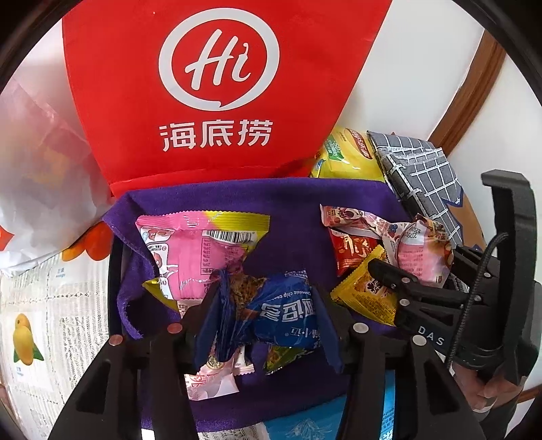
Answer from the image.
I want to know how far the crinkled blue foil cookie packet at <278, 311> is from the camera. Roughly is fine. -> Approx. 102 millimeters
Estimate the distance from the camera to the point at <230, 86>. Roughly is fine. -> Approx. 120 millimeters
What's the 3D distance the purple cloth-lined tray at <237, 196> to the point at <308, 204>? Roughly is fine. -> Approx. 82 millimeters
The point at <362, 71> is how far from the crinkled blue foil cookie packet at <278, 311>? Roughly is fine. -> Approx. 345 millimeters
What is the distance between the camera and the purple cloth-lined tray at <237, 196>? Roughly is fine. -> Approx. 209 millimeters
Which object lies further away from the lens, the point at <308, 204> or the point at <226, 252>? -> The point at <308, 204>
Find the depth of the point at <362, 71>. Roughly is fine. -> Approx. 220 millimeters
